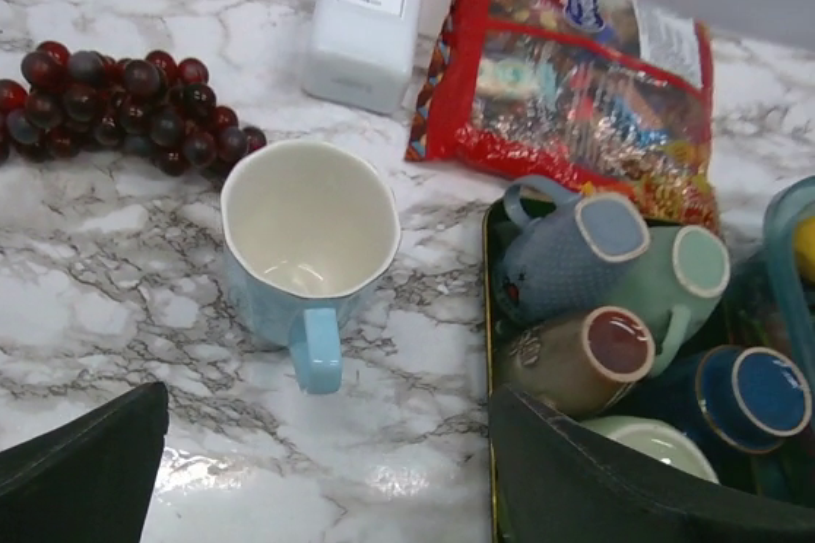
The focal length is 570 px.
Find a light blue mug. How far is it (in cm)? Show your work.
Position in the image: (307, 250)
Endpoints: (260, 337), (340, 149)
Apparent size = sqrt((340 - 260)**2 + (337 - 149)**2) = 204 px
True size ~ 10.8 cm
Depth = focal length * true size / apparent size = 570 * 10.8 / 204 = 30.2 cm
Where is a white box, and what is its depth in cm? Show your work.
Position in the image: (362, 31)
Endpoints: (312, 29), (414, 44)
Apparent size = sqrt((414 - 312)**2 + (44 - 29)**2) = 103 px
True size ~ 7.1 cm
Depth = focal length * true size / apparent size = 570 * 7.1 / 103 = 39.3 cm
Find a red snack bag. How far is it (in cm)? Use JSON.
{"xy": [567, 73], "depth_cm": 41.9}
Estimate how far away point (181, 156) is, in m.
0.339
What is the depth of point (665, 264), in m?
0.355
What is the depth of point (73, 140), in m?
0.345
